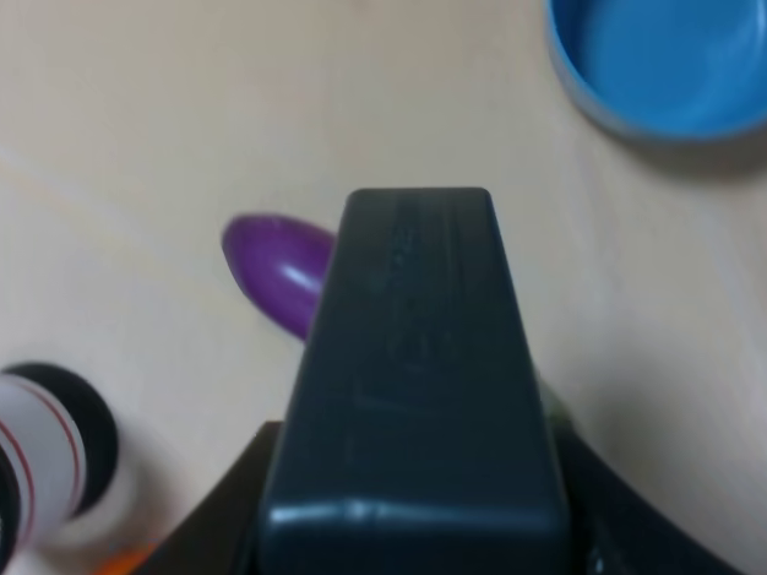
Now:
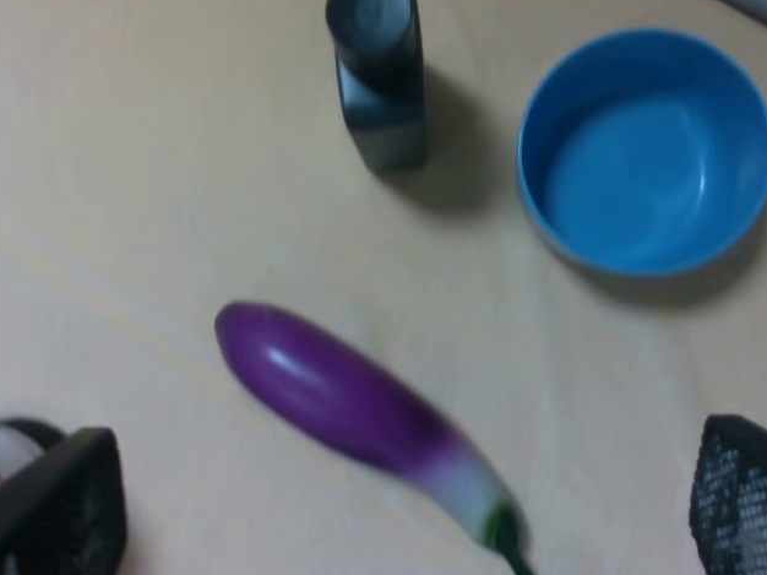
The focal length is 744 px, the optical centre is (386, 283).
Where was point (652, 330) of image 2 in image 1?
[711, 203]
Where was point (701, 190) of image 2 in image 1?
[760, 36]
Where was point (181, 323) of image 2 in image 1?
[187, 246]
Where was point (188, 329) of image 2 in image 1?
[194, 252]
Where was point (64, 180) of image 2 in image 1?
[38, 100]
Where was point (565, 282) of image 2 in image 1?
[608, 159]
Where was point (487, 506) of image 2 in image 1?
hidden
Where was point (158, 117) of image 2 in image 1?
[131, 15]
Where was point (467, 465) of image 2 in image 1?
hidden
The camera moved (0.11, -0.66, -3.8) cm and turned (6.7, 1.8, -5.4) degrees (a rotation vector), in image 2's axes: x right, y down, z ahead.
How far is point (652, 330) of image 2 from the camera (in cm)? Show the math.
In image 1: (711, 203)
Lens distortion: small
Corrected for the turn = (711, 203) rotated by (-6.7, -1.8, 5.4) degrees = (684, 320)
Parallax in x = 684 - 652 = 32 px
Pixels from centre = 684 - 386 = 298 px
Depth = (focal length * move right - pixels from centre * move ahead) / parallax = (744 * 0.11 - 298 * (-3.8)) / 32 = (81.84 - (-1132.4)) / 32 = 1214.24 / 32 = 37.9 cm
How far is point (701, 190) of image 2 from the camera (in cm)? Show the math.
In image 1: (760, 36)
Lens distortion: small
Corrected for the turn = (760, 36) rotated by (-6.7, -1.8, 5.4) degrees = (738, 165)
Parallax in x = 738 - 701 = 37 px
Pixels from centre = 738 - 386 = 352 px
Depth = (focal length * move right - pixels from centre * move ahead) / parallax = (744 * 0.11 - 352 * (-3.8)) / 37 = (81.84 - (-1337.6)) / 37 = 1419.44 / 37 = 38.4 cm
